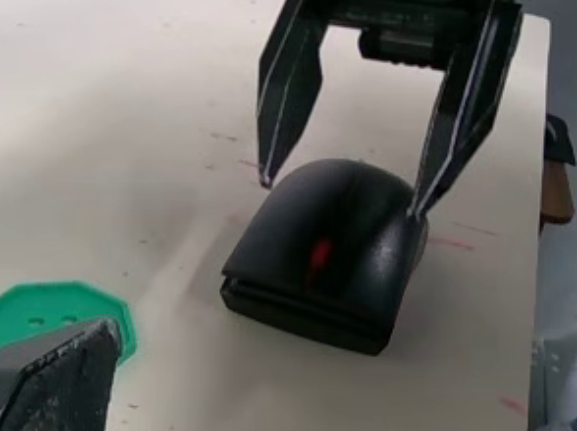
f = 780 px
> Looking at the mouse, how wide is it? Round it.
6 centimetres
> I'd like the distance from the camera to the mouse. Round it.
26 centimetres
